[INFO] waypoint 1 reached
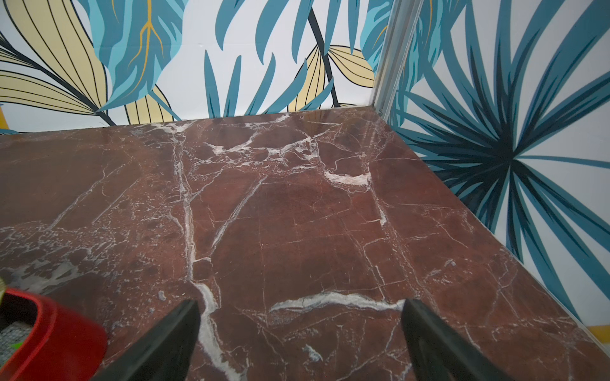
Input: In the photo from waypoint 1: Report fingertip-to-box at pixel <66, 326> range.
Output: 0.150 m
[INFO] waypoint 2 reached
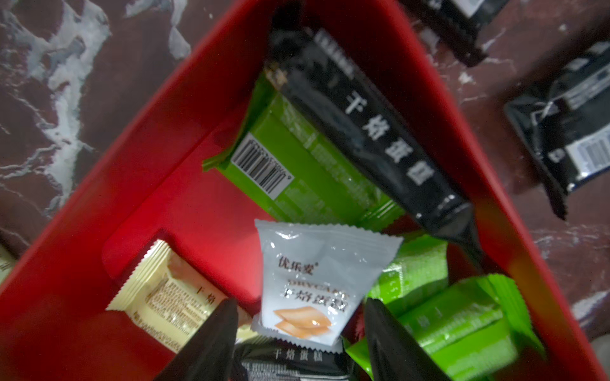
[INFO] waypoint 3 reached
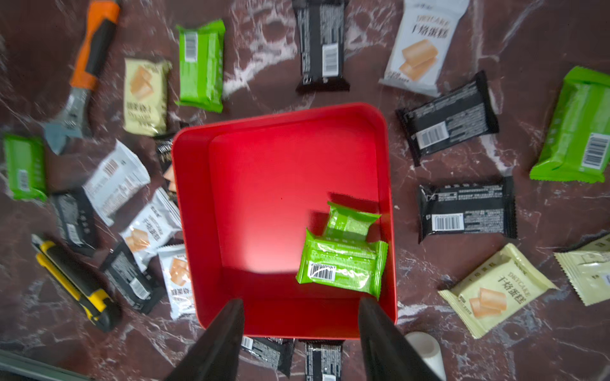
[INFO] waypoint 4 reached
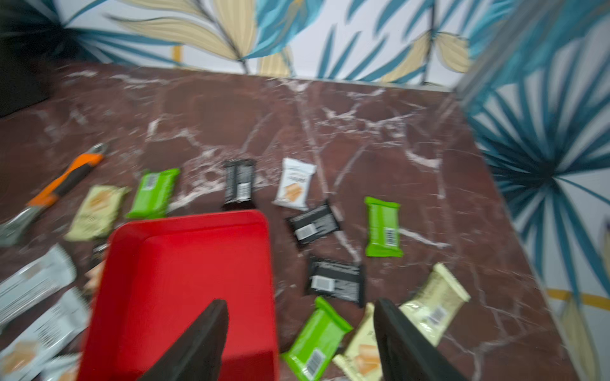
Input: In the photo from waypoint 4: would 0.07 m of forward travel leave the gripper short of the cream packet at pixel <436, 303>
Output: yep
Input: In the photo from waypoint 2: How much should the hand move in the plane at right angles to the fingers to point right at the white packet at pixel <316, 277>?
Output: right 0.007 m, up 0.011 m
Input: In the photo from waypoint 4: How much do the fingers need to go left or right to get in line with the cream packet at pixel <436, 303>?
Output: right 0.182 m
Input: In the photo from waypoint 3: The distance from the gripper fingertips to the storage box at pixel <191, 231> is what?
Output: 0.153 m
